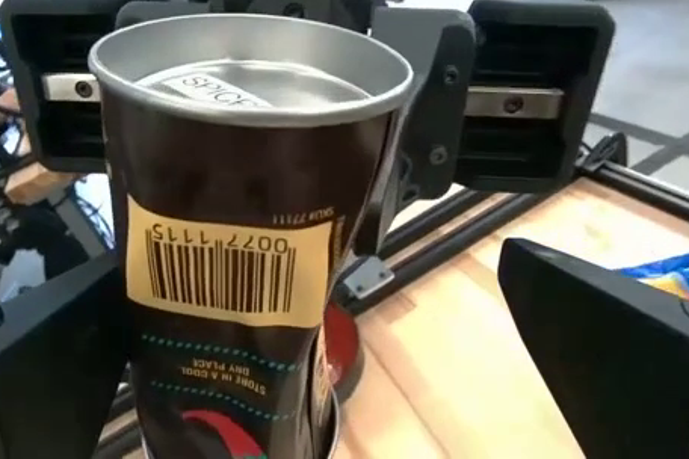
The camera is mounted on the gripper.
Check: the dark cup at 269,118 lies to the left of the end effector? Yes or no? Yes.
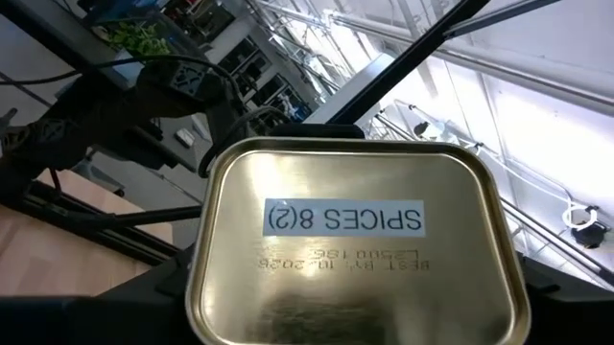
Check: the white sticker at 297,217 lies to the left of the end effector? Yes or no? Yes.
